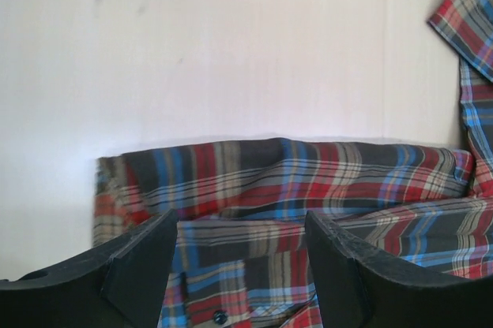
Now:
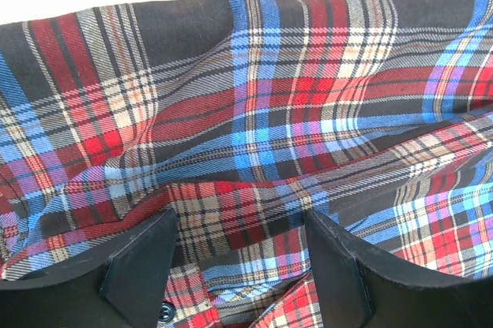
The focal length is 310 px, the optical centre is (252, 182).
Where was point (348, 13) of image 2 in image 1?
[338, 155]
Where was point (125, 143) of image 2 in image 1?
[219, 208]
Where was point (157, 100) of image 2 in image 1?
[241, 186]
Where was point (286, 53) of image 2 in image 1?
[308, 170]
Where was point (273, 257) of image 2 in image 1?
[290, 287]
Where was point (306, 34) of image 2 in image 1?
[319, 163]
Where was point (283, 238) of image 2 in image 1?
[296, 274]
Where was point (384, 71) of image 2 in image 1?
[355, 183]
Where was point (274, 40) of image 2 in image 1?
[303, 164]
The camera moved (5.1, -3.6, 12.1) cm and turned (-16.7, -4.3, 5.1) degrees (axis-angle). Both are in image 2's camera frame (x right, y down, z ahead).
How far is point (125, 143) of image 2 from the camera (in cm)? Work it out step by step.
In image 1: (219, 208)
Lens distortion: small
Without the rotation = (219, 208) rotated by (16.7, 4.3, -5.1) degrees = (241, 119)
Shift in x = 241 − 125 = 116 px
Pixels from centre = 241 − 252 = -11 px
Depth = (focal length × move right − pixels from centre × move ahead) / shift = (310 × 5.1 − (-11) × 12.1) / 116 = (1581 − (-133.1)) / 116 = 1714.1 / 116 = 14.8 cm
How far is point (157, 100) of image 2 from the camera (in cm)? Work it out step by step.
In image 1: (241, 186)
Lens distortion: small
Without the rotation = (241, 186) rotated by (16.7, 4.3, -5.1) degrees = (261, 93)
Shift in x = 261 − 157 = 104 px
Pixels from centre = 261 − 252 = 9 px
Depth = (focal length × move right − pixels from centre × move ahead) / shift = (310 × 5.1 − 9 × 12.1) / 104 = (1581 − 108.9) / 104 = 1472.1 / 104 = 14.2 cm
